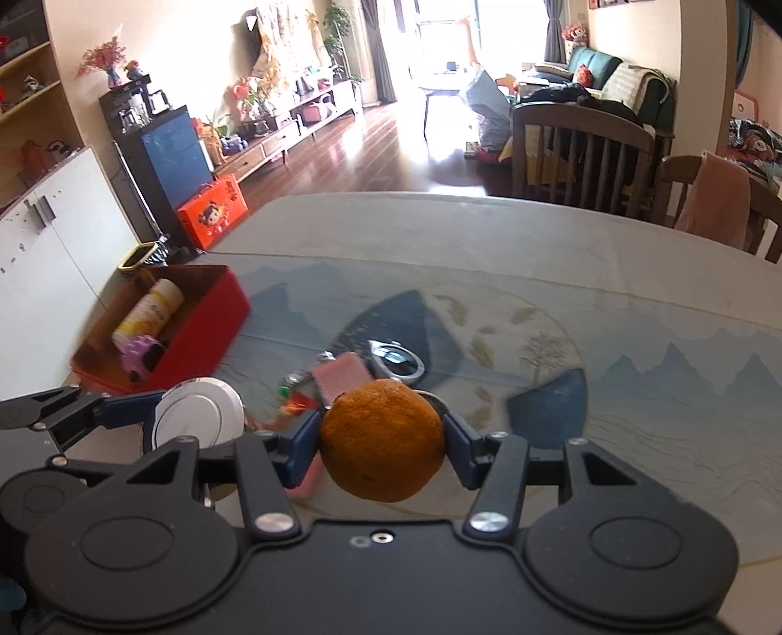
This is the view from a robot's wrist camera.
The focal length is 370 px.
[request] If you faced the camera, which of your ears, left or right, would be farther from the purple toy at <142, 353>?
[reply] Left.
[request] From the camera's view, to catch the orange at <381, 435> before it topples sideways into the purple toy, put the support on its right or left side?
[reply] Left.
[request] If the camera's far clipping plane were pulled steadily inward, which of the purple toy or the orange at <381, 435> would get clipped first?
[reply] The purple toy.
[request] If this were one lens of a stereo pair, which would show the smaller disparity between left and right images: the orange at <381, 435> or the purple toy?
[reply] The purple toy.
